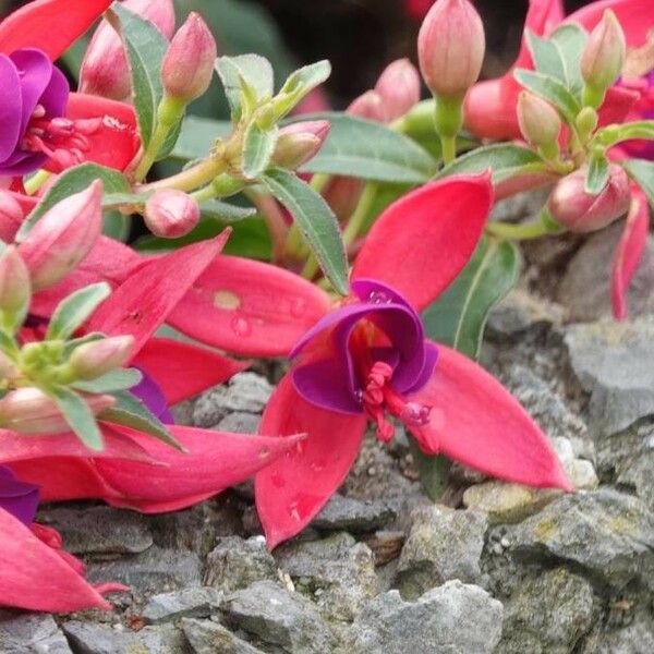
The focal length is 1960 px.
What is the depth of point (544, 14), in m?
0.32
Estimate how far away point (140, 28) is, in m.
0.28
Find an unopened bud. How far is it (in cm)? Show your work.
Pixel: (63, 237)
Endpoints: (32, 287), (101, 182)
Size in the image = sqrt((101 - 32)^2 + (287 - 182)^2) = 126 px
Real size ≈ 1.6 cm
Distance = focal length * real size / size in the image = 1960 * 1.6 / 126 = 24.9 cm
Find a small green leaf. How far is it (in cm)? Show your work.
Pixel: (143, 67)
Endpoints: (136, 14), (146, 148)
Size in the image = sqrt((146 - 136)^2 + (148 - 14)^2) = 134 px
Real size ≈ 1.9 cm
Distance = focal length * real size / size in the image = 1960 * 1.9 / 134 = 27.8 cm
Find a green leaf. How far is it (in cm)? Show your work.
Pixel: (370, 152)
Endpoints: (302, 119), (436, 168)
Size in the image = sqrt((436 - 302)^2 + (168 - 119)^2) = 143 px
Real size ≈ 2.4 cm
Distance = focal length * real size / size in the image = 1960 * 2.4 / 143 = 32.9 cm
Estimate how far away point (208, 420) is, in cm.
30.3
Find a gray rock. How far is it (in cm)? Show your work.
Pixel: (430, 622)
Endpoints: (351, 630), (501, 616)
Size in the image = sqrt((501 - 351)^2 + (630 - 616)^2) = 151 px
Real size ≈ 2.0 cm
Distance = focal length * real size / size in the image = 1960 * 2.0 / 151 = 26.0 cm
